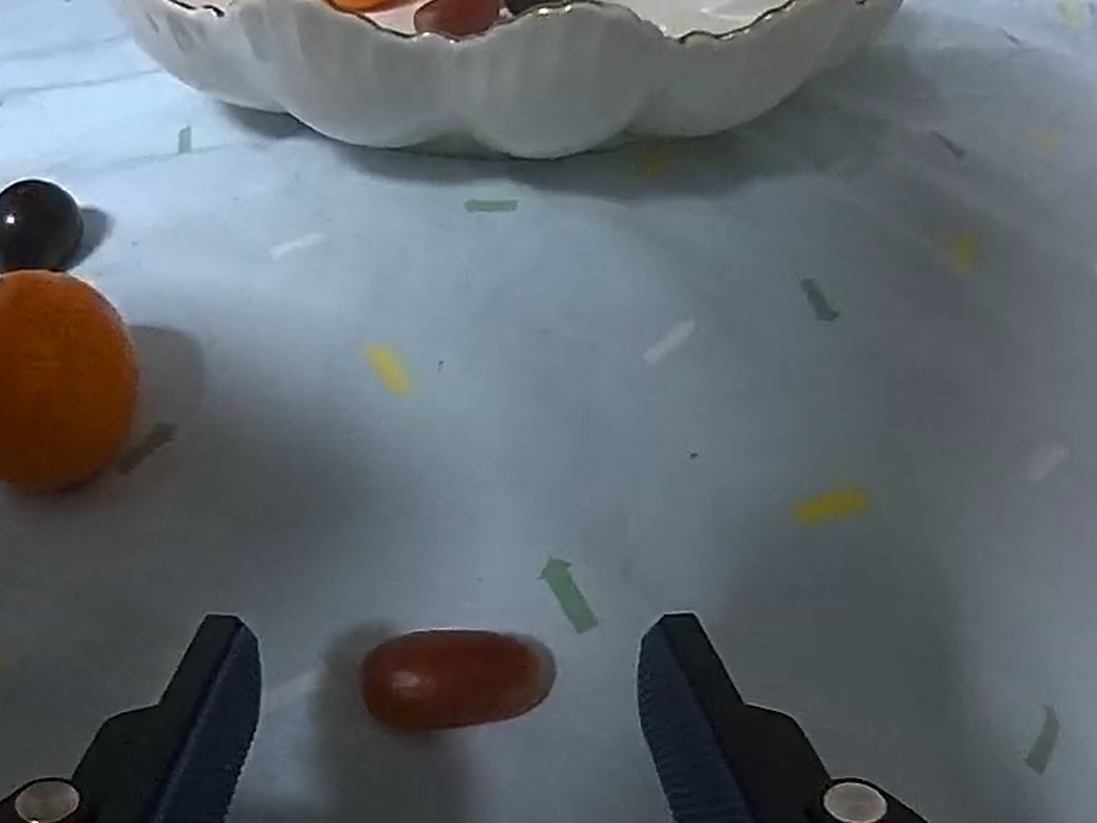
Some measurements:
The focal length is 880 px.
How long is the red grape at its longest point, in centimetres? A rough figure will do. Just the number.
3
Of the two, the red grape and the bowl, which is closest to the camera?
red grape
Find the real distance, not the image one, between the bowl at (721,84) and the red grape at (455,677). Measure in centimetres. A rough figure will do. Just the number.
15
